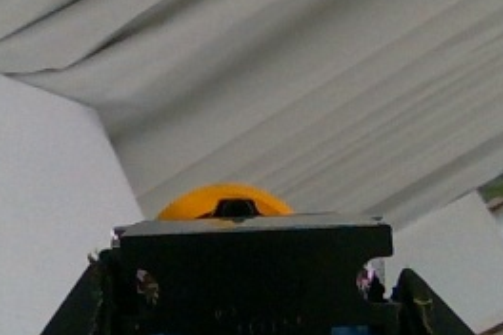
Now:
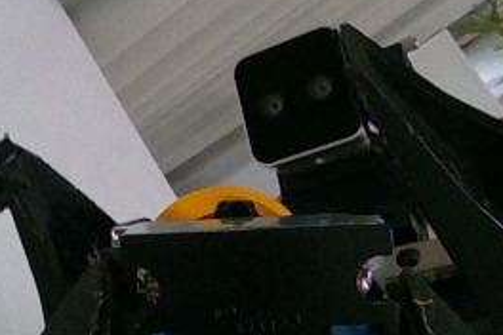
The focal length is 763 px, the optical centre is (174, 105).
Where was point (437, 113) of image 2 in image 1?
moved
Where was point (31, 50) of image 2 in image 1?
[74, 174]
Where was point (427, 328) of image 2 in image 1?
on the gripper
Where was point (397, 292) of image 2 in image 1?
on the gripper
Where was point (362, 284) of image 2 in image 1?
on the gripper
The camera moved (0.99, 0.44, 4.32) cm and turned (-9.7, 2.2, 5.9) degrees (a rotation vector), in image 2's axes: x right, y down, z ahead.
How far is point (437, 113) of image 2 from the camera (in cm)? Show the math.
In image 1: it moved, so can't triangulate
Estimated depth ≈ 18.6 cm
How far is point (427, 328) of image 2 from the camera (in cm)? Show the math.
In image 1: it moves with the camera, so can't triangulate
Estimated depth ≈ 8.5 cm
